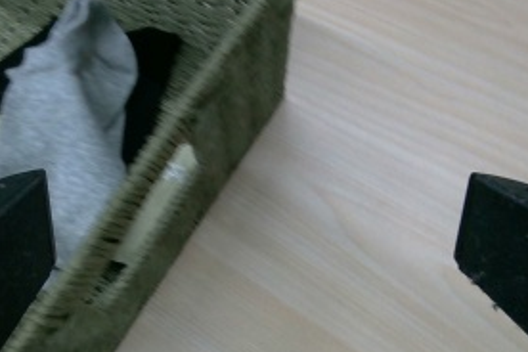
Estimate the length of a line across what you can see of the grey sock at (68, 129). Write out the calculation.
Actual size ≈ 6.7 cm
Edges: (1, 118), (121, 138)
Size in pixels = sqrt((121 - 1)^2 + (138 - 118)^2) = 122 px
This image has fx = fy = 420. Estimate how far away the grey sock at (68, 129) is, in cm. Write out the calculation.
Depth = focal length * actual size / size in pixels = 420 * 6.7 / 122 = 23.1 cm
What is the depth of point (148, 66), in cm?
28.3
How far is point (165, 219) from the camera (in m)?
0.20
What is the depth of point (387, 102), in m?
0.27
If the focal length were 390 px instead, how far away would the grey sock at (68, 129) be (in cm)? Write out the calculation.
Depth = focal length * actual size / size in pixels = 390 * 6.7 / 122 = 21.4 cm
